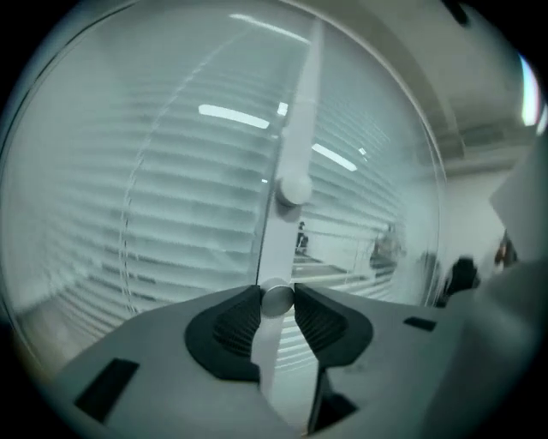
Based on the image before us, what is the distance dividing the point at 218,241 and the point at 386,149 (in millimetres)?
411

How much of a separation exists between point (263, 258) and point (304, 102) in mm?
175

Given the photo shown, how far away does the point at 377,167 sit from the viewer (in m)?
0.223

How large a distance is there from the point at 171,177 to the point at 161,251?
7.3 cm

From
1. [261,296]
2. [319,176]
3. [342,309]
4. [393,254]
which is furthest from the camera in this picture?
[393,254]

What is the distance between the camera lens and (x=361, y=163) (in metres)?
0.204

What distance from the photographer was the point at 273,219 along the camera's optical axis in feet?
0.367

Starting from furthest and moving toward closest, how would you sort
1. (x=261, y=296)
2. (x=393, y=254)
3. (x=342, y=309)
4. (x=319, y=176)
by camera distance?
(x=393, y=254) → (x=319, y=176) → (x=261, y=296) → (x=342, y=309)

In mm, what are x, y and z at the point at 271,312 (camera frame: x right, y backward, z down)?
(-3, -101, 82)

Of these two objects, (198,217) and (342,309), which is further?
(198,217)

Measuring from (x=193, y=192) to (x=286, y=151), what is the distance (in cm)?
9.6

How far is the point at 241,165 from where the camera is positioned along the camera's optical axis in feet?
0.409

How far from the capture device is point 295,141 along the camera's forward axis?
11.4cm

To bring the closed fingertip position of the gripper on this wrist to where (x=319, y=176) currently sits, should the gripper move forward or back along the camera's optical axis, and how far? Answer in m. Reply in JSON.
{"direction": "forward", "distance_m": 0.061}

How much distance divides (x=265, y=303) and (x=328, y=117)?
27.7 cm

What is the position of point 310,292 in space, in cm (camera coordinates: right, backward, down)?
(2.5, -8.3, 5.2)

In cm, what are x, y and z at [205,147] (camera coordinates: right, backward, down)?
(-7.1, -11.2, -7.5)

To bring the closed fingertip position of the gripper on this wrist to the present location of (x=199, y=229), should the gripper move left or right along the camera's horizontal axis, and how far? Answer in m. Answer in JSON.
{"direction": "left", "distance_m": 0.079}

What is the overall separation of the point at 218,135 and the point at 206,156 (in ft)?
0.088

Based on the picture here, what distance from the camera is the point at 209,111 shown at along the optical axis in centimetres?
11.1

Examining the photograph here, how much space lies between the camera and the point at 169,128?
98 millimetres

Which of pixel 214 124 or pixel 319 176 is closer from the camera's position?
pixel 214 124

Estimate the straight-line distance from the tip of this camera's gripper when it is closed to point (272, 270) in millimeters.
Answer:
14

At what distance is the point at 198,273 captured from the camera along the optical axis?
0.366 ft

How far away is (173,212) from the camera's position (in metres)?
0.103

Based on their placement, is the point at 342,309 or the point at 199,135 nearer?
the point at 342,309

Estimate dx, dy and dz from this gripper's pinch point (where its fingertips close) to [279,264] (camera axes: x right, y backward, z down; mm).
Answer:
(-4, -1, -14)
